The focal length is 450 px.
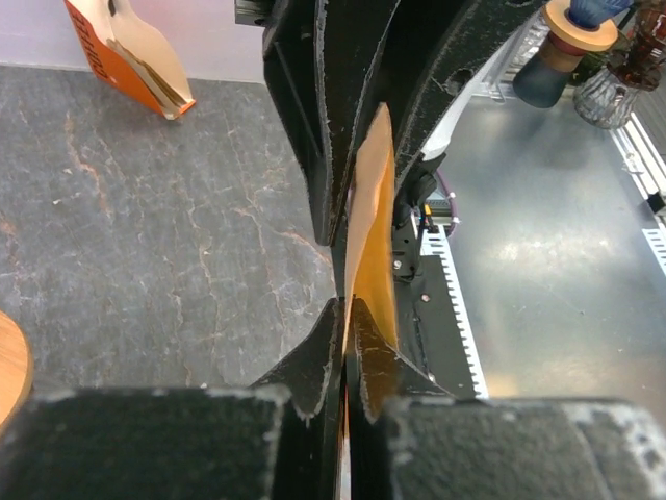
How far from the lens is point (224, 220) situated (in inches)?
22.36

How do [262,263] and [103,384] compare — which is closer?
[103,384]

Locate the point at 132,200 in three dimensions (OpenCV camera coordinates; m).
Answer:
(-0.246, -0.061, 0.561)

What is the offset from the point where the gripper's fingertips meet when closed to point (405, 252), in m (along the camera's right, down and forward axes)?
(0.088, -0.016, 0.419)

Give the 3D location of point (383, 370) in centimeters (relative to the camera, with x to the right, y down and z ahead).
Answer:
(1.0, 2.3, 8.6)

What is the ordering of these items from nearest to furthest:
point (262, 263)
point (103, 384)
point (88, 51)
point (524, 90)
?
point (103, 384)
point (262, 263)
point (88, 51)
point (524, 90)

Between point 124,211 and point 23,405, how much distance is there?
0.287 m

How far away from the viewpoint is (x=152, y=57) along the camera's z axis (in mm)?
573

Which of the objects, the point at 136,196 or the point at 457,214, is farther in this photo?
the point at 457,214

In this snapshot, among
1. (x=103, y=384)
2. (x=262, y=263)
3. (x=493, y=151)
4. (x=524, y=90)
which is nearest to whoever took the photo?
(x=103, y=384)

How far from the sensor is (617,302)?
598mm

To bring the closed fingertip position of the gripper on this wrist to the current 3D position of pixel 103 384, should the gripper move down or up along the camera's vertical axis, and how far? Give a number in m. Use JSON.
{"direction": "down", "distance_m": 0.114}

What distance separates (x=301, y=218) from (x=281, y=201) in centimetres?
3.6

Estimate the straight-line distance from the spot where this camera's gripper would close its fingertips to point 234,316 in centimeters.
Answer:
37.9

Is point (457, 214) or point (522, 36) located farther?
point (522, 36)

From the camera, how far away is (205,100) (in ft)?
2.189

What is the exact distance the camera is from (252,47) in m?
0.712

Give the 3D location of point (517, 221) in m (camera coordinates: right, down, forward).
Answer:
(0.270, -0.042, 0.645)

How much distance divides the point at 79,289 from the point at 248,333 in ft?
0.615

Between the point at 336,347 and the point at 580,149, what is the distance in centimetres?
80.2

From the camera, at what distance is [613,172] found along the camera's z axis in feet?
2.422

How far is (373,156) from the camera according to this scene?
0.458 feet

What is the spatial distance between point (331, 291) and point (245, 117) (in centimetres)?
29.9

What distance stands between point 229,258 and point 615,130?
0.720 metres

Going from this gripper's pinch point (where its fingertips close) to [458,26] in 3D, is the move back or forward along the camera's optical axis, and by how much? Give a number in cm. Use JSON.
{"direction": "back", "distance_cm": 3.2}

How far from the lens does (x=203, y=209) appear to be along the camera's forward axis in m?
0.571

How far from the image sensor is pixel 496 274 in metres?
0.591
